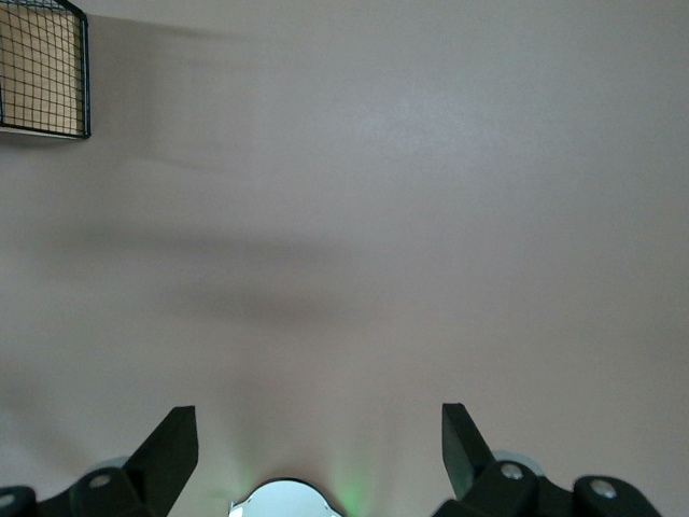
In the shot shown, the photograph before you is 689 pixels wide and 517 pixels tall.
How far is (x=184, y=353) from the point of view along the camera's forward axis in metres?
0.622

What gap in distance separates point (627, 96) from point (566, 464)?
55.6 centimetres

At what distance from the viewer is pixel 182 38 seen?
0.537 metres

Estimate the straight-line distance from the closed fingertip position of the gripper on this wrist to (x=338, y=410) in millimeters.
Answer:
506

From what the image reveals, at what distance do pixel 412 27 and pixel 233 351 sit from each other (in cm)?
51.3

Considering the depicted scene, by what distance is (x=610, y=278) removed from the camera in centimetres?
59.7

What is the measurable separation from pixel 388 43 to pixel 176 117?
298mm

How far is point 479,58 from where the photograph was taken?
540mm

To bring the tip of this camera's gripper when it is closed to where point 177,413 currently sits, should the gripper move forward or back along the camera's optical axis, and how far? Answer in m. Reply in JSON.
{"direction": "back", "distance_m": 0.022}

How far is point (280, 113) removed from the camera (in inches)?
21.88

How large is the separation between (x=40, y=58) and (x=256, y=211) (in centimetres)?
29.4

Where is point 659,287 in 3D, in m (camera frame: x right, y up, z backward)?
(0.453, -0.039, -0.599)

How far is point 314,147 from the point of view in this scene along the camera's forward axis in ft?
1.849

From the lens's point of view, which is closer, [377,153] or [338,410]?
[377,153]

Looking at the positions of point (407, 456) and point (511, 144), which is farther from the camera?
point (407, 456)

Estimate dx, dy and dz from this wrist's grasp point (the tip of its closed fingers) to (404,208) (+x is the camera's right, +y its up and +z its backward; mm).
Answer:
(90, 132, -415)

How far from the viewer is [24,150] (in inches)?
22.24

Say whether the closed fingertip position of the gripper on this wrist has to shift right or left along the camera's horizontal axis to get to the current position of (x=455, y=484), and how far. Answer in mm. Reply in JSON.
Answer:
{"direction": "right", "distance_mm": 45}

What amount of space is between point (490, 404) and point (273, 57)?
0.588m

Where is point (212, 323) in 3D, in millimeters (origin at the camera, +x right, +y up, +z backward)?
(-198, -93, -613)

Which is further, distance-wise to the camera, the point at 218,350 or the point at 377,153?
the point at 218,350

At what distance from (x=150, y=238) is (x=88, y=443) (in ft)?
1.151

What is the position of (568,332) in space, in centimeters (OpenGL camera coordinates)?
(32.9, -10.7, -61.4)

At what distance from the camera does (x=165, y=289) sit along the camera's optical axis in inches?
23.73

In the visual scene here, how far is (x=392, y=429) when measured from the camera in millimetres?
646
